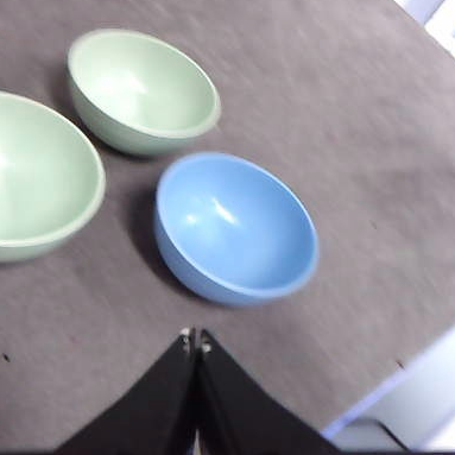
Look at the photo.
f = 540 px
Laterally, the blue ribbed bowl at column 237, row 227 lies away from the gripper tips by 0.038 metres to the right.
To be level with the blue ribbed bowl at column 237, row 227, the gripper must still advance 0.341 metres.
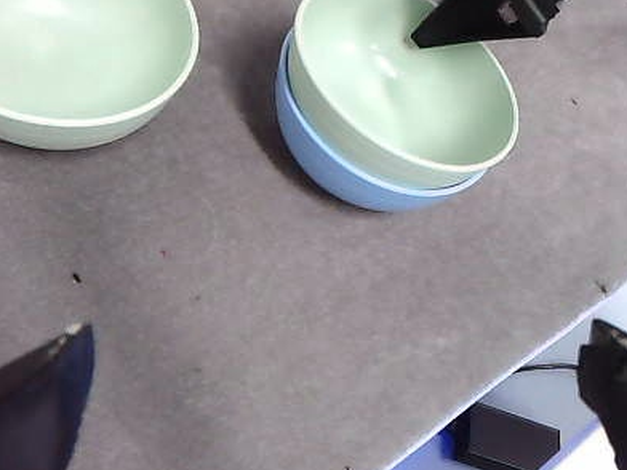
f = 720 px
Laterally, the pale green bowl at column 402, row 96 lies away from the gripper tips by 0.040 metres to the right.
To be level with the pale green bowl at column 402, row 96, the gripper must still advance 0.348 metres.
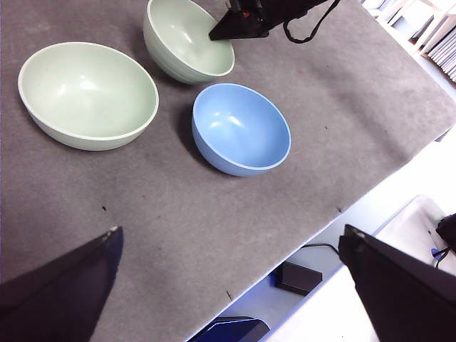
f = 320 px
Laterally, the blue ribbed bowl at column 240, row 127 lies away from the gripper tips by 0.011 metres to the right.
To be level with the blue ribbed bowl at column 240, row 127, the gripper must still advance 0.354 metres.
